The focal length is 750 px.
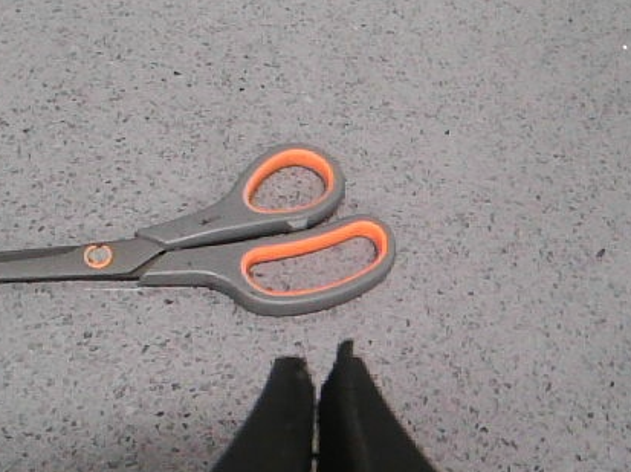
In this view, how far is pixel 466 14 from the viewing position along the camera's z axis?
41.5 centimetres

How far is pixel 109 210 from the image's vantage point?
314 millimetres

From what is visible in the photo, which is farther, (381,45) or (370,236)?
(381,45)

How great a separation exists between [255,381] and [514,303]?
0.386ft

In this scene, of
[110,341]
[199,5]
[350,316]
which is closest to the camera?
[110,341]

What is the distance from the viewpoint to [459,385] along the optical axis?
304mm

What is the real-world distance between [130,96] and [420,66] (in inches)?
5.85

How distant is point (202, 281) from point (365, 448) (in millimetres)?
219

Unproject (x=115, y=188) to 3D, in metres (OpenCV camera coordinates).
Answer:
(-0.085, -0.020, 0.320)

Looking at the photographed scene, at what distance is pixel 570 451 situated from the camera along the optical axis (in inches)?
11.79

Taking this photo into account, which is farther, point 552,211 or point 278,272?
point 552,211

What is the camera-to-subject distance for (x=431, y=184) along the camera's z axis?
1.154 ft

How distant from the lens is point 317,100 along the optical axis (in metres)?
0.365

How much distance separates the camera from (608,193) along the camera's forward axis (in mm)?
369

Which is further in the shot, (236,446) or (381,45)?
(381,45)

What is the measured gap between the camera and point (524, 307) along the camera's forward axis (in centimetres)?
32.8

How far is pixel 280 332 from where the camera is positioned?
0.302m

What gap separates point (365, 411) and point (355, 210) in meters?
0.244

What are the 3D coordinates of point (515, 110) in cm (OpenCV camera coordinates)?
(10.3, -6.5, 38.5)

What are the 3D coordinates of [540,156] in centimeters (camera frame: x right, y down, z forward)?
(11.2, -4.0, 37.2)

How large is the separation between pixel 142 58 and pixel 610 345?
0.248 metres

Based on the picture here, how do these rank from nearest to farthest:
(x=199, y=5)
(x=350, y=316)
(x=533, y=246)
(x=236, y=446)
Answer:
1. (x=236, y=446)
2. (x=350, y=316)
3. (x=533, y=246)
4. (x=199, y=5)

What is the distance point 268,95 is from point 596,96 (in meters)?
0.179
